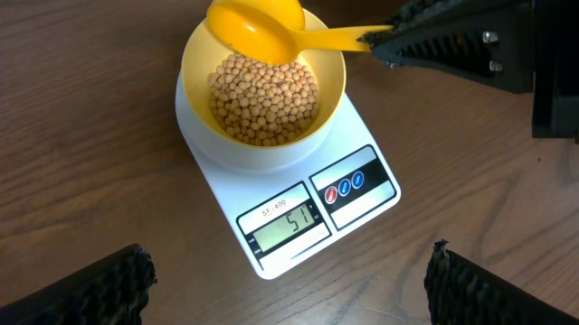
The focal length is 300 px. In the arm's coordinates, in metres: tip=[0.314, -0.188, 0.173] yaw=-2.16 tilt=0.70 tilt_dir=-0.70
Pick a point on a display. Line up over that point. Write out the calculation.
Display: pixel (285, 225)
Spot straight below the gripper: (271, 246)
Offset right in the image ≈ 0.012 m
Offset up in the image ≈ 0.018 m
Image right, in the arm's axes = (cos(yaw), sin(yaw)) = (cos(-2.16), sin(-2.16)) = (-0.556, -0.831)
Image up, in the arm's axes = (-sin(yaw), cos(yaw)) = (0.831, -0.556)
Move = offset right * image right + offset up * image up = 0.012 * (-0.556, -0.831) + 0.018 * (0.831, -0.556) = (0.008, -0.020) m
New position = tip + move = (0.314, -0.188) + (0.008, -0.020) = (0.322, -0.208) m
Distance to move = sqrt(0.008^2 + (-0.020)^2) = 0.022 m
Lined up already (within 0.02 m)? 0.022 >= 0.02, so no
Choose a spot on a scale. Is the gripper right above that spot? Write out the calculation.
Scale: pixel (217, 184)
Spot straight below the gripper: (271, 246)
Offset right in the image ≈ -0.047 m
Offset up in the image ≈ 0.050 m
Image right, in the arm's axes = (cos(yaw), sin(yaw)) = (cos(-2.16), sin(-2.16)) = (-0.556, -0.831)
Image up, in the arm's axes = (-sin(yaw), cos(yaw)) = (0.831, -0.556)
Move = offset right * image right + offset up * image up = -0.047 * (-0.556, -0.831) + 0.050 * (0.831, -0.556) = (0.068, 0.011) m
New position = tip + move = (0.314, -0.188) + (0.068, 0.011) = (0.382, -0.177) m
Distance to move = sqrt(0.068^2 + 0.011^2) = 0.069 m
Lined up (within 0.02 m)? 0.069 >= 0.02, so no
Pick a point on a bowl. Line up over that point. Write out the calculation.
Bowl: pixel (334, 86)
Spot straight below the gripper: (271, 246)
Offset right in the image ≈ 0.044 m
Offset up in the image ≈ 0.123 m
Image right, in the arm's axes = (cos(yaw), sin(yaw)) = (cos(-2.16), sin(-2.16)) = (-0.556, -0.831)
Image up, in the arm's axes = (-sin(yaw), cos(yaw)) = (0.831, -0.556)
Move = offset right * image right + offset up * image up = 0.044 * (-0.556, -0.831) + 0.123 * (0.831, -0.556) = (0.078, -0.105) m
New position = tip + move = (0.314, -0.188) + (0.078, -0.105) = (0.392, -0.293) m
Distance to move = sqrt(0.078^2 + (-0.105)^2) = 0.131 m
Lined up already (within 0.02 m)? 0.131 >= 0.02, so no
